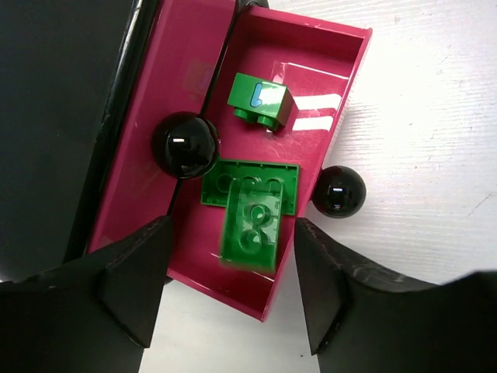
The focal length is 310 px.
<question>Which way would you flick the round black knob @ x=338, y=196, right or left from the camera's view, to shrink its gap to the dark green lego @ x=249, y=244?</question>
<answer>Left.</answer>
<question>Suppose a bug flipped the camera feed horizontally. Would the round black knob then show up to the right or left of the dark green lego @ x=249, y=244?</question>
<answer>Left.</answer>
